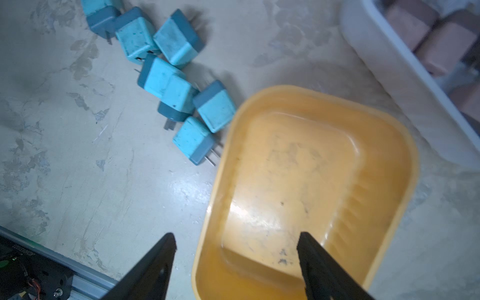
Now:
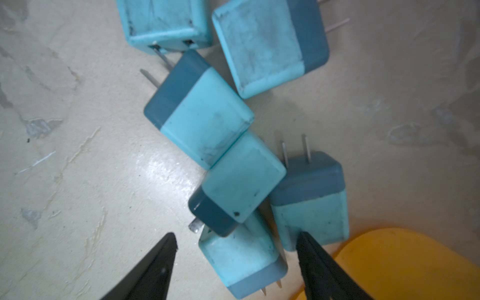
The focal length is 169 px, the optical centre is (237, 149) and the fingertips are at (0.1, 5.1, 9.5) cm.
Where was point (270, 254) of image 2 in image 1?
[203, 133]
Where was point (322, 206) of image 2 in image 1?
[216, 100]
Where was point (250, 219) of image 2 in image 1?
[190, 119]
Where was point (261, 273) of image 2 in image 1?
[202, 144]
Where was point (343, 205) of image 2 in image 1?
[225, 97]
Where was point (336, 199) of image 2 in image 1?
[220, 95]
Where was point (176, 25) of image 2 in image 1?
[142, 46]
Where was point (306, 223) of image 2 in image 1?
[213, 112]
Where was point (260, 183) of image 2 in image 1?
[179, 90]
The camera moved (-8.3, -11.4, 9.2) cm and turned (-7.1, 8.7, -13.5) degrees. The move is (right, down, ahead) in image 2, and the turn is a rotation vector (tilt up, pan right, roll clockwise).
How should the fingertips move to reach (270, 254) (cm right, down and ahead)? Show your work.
Match in image 1: (203, 133)
Lens distortion: small
Corrected for the turn = (203, 133) rotated by (7.1, -8.7, 13.5) degrees = (182, 99)
Shift in y = 99 − 254 = -155 px
Pixels from centre = 99 − 149 = -50 px
Depth = (focal length × move down − pixels from centre × move ahead) / shift = (169 × (-11.4) − (-50) × 9.2) / (-155) = (-1926.6 − (-460)) / (-155) = -1466.6 / (-155) = 9.5 cm
Right of the camera ≈ 1.9 cm
Down from the camera ≈ 5.5 cm
Offset = (right, down, depth) − fingertips = (1.9, 5.5, 9.5) − (0.1, 5.1, 9.5) = (1.8, 0.4, 0.0) cm
Is that point where the fingertips would close? yes
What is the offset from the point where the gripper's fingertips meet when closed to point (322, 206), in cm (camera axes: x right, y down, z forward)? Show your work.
Match in image 1: (216, 100)
Lens distortion: small
Corrected for the turn = (216, 100) rotated by (7.1, -8.7, 13.5) degrees = (203, 68)
Shift in y = 68 − 206 = -138 px
Pixels from centre = 68 − 149 = -81 px
Depth = (focal length × move down − pixels from centre × move ahead) / shift = (169 × (-11.4) − (-81) × 9.2) / (-138) = (-1926.6 − (-745.2)) / (-138) = -1181.4 / (-138) = 8.6 cm
Right of the camera ≈ 4.3 cm
Down from the camera ≈ 2.7 cm
Offset = (right, down, depth) − fingertips = (4.3, 2.7, 8.6) − (0.1, 5.1, 9.5) = (4.2, -2.4, -0.9) cm
Is that point where the fingertips would close? no
